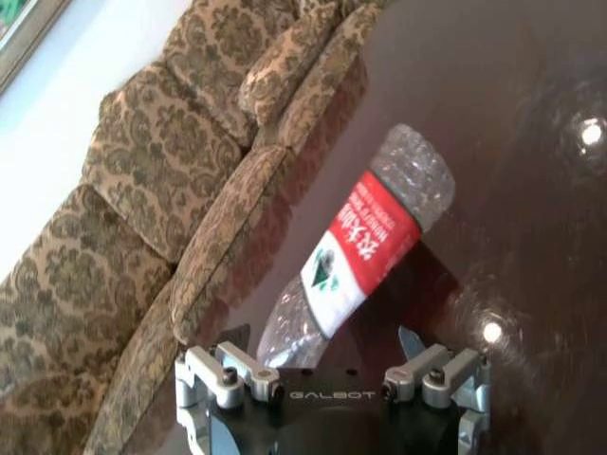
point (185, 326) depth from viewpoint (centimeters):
91.0
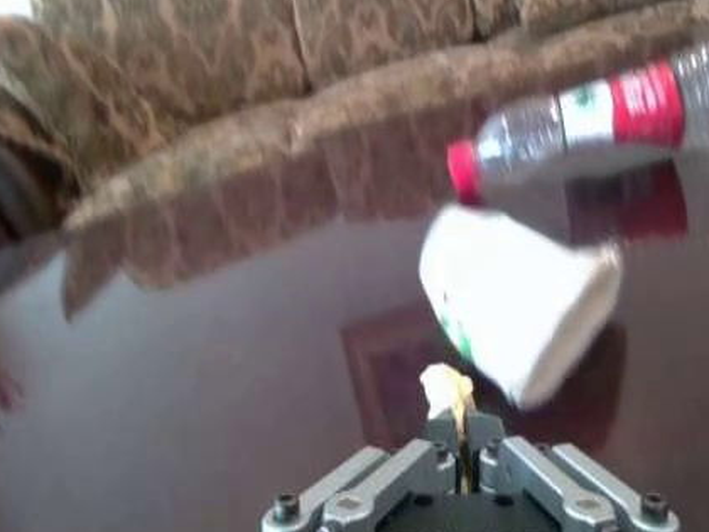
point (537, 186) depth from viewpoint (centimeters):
44.2
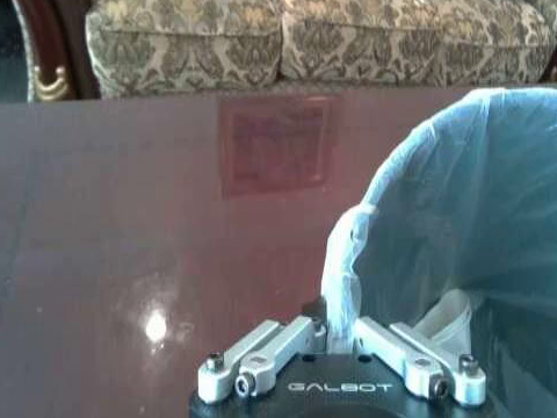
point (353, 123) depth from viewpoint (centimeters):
75.7
